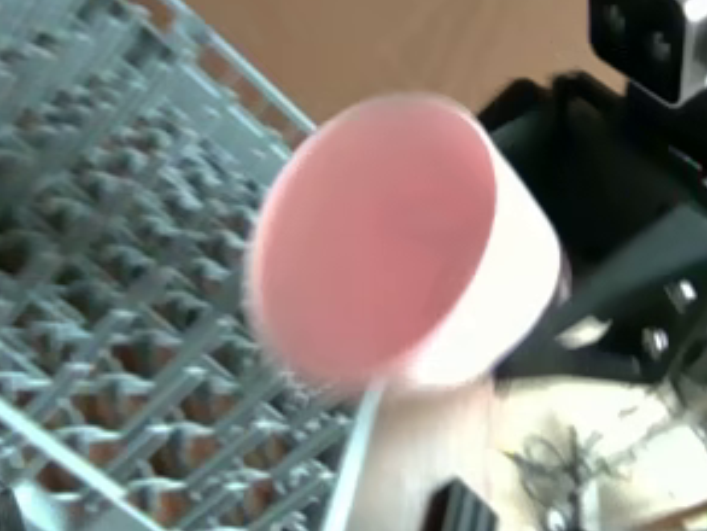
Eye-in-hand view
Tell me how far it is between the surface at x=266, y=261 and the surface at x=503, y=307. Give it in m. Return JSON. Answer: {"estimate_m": 0.067}
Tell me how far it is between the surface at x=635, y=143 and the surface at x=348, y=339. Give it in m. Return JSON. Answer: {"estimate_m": 0.133}
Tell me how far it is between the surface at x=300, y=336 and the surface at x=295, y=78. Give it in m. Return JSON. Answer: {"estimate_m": 0.809}
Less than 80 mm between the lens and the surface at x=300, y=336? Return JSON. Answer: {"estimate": false}
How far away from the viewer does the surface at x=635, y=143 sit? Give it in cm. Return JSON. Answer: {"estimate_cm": 26.4}
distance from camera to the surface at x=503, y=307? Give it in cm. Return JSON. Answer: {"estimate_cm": 19.5}
